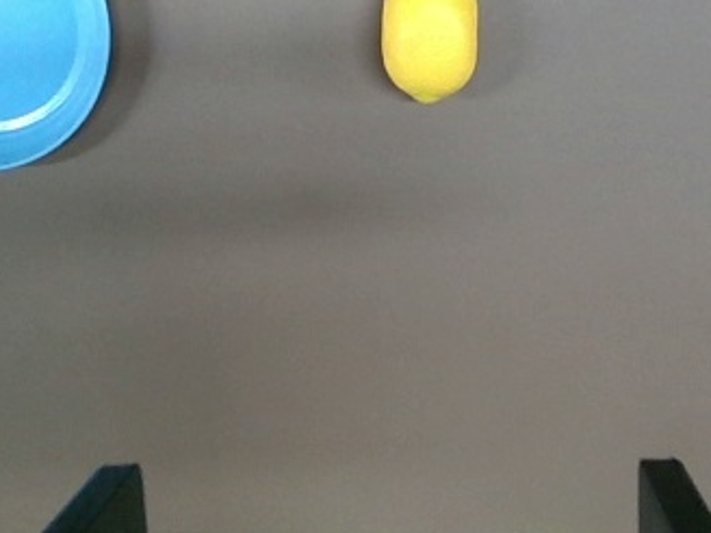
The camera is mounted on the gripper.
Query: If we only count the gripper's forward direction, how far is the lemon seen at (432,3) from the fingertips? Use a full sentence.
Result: Counting only the direction the gripper points, the lemon seen at (432,3) is ahead of the jaw tips by 36.0 centimeters.
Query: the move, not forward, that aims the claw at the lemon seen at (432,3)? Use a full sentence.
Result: Aiming the tool tip at the lemon seen at (432,3) without moving forward requires 0.4 centimeters to the right and 11.9 centimeters up.
